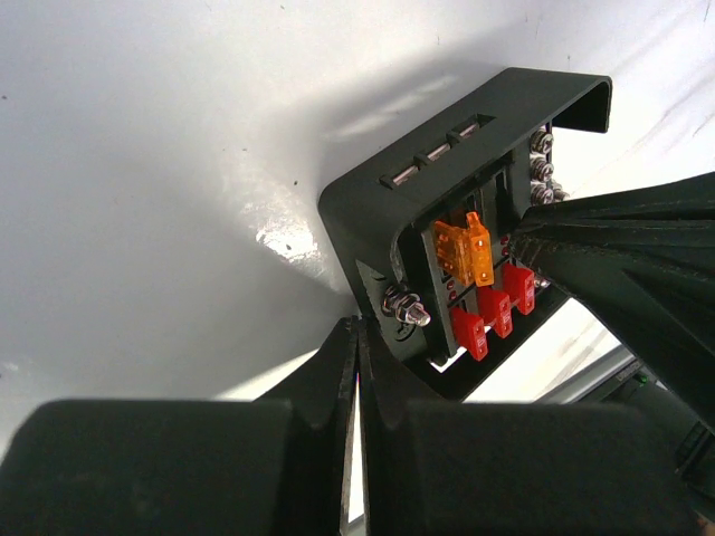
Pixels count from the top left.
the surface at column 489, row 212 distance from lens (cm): 14.3
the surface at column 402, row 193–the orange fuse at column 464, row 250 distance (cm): 2.7
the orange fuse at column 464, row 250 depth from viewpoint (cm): 12.7
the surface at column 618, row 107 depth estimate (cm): 21.3
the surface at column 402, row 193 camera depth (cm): 11.5
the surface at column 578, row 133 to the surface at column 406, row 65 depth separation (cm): 7.2
